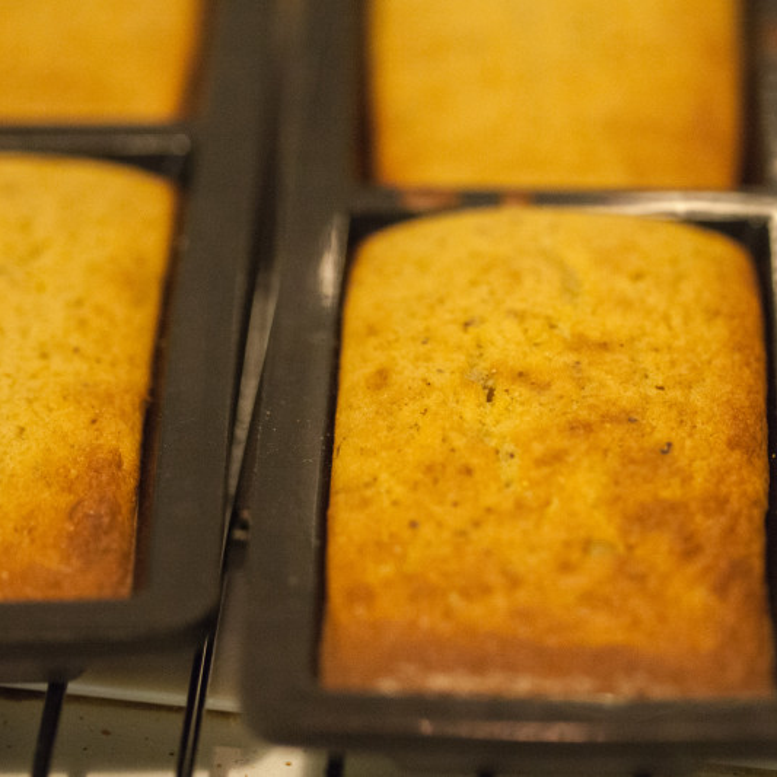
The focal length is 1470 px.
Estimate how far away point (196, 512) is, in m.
0.212
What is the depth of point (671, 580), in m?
0.205
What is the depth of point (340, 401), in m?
0.224
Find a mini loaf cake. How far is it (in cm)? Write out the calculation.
Pixel: (548, 462)
Opposite edges: (544, 694), (553, 213)
Apparent span = √((553 − 544)² + (694 − 213)²) = 481 px
Actual span ≈ 7.0 cm
Depth = focal length × actual span ÷ apparent span = 1470 × 7.0 ÷ 481 = 21.4 cm
